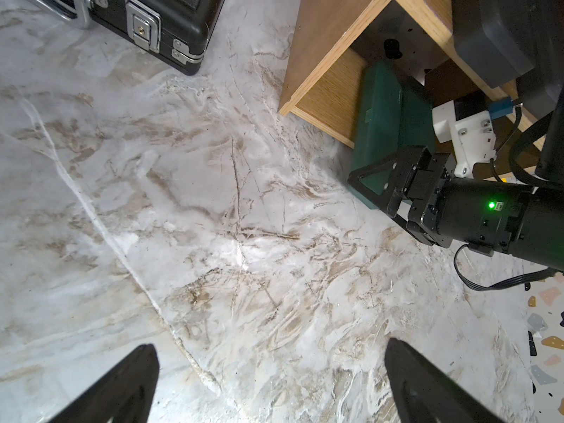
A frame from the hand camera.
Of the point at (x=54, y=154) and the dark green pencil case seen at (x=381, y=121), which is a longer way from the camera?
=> dark green pencil case seen at (x=381, y=121)
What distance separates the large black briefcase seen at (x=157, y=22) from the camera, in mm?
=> 208
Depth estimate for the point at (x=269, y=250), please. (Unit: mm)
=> 276
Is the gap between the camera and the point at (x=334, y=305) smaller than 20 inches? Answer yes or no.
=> yes
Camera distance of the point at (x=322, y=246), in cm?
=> 31.4
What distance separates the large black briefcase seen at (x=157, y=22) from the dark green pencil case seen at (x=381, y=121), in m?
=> 0.276
